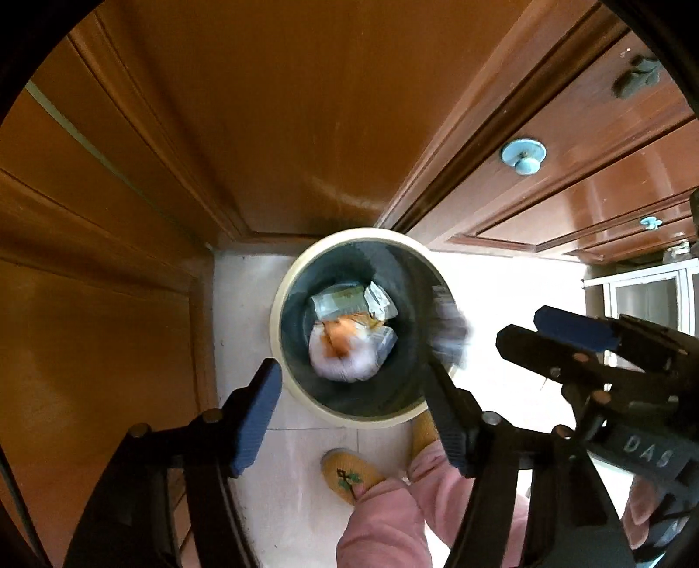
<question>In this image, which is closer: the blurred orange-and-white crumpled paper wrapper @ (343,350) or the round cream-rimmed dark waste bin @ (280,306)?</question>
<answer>the round cream-rimmed dark waste bin</answer>
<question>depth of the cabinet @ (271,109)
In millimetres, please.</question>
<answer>135 millimetres</answer>
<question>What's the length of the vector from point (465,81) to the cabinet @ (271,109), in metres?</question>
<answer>0.117 metres</answer>
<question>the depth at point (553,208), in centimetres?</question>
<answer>27.1 centimetres</answer>
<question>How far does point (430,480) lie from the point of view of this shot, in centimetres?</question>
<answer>40.2 centimetres</answer>
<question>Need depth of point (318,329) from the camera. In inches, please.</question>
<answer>18.5 inches</answer>
